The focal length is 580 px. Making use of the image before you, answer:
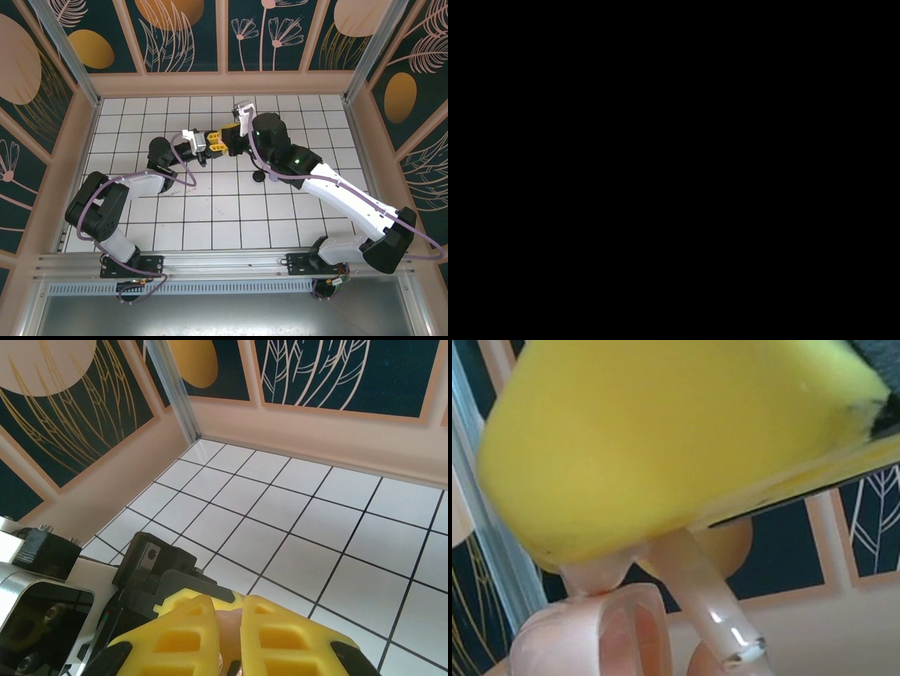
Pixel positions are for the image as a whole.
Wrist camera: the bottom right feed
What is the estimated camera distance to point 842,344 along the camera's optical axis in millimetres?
50

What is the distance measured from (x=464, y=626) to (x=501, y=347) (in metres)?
0.350

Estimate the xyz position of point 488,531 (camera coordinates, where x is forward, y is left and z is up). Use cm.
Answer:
(79.2, 24.9, -3.3)

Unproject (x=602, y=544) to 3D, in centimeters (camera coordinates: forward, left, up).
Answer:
(5.9, 0.7, -0.4)

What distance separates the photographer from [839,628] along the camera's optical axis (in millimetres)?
699

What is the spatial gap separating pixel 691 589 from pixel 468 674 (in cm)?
71.2

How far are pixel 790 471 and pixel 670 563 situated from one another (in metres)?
0.024

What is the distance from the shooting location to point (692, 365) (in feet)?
0.174

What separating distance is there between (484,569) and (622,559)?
0.757 metres

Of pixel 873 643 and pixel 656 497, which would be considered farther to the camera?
pixel 873 643

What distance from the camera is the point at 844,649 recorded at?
2.297ft

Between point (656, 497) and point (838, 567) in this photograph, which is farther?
point (838, 567)

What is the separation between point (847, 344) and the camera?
5.0 cm

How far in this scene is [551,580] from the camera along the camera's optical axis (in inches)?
31.94

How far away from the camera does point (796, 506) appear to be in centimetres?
68.9

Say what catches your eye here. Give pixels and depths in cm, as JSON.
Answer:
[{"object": "pink earbud", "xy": [716, 605], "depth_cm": 7.0}]

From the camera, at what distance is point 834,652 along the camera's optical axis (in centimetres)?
70.5
